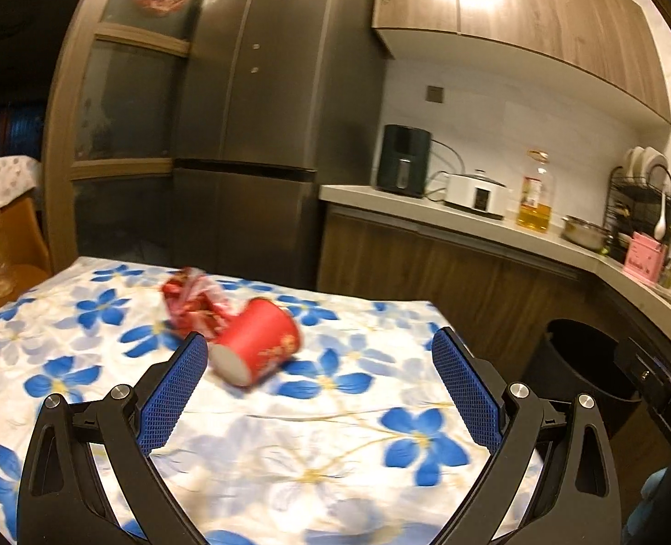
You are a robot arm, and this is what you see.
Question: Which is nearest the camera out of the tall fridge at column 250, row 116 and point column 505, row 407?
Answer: Point column 505, row 407.

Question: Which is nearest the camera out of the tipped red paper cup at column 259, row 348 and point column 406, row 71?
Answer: The tipped red paper cup at column 259, row 348.

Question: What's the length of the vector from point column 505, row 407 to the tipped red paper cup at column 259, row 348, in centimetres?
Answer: 22.4 centimetres.

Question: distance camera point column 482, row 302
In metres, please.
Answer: 0.812 metres.

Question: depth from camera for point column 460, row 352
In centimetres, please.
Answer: 9.2 centimetres.

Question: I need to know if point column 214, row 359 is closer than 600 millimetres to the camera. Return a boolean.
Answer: True

